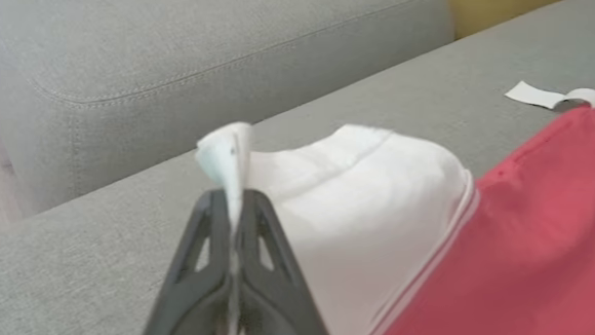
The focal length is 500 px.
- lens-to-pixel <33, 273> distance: 25 cm
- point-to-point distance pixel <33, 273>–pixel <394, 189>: 20 cm
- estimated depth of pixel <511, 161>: 31 cm
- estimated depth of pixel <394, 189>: 16 cm
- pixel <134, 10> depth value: 52 cm
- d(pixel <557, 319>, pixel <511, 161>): 11 cm
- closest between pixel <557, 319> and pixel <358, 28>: pixel <557, 319>
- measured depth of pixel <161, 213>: 29 cm
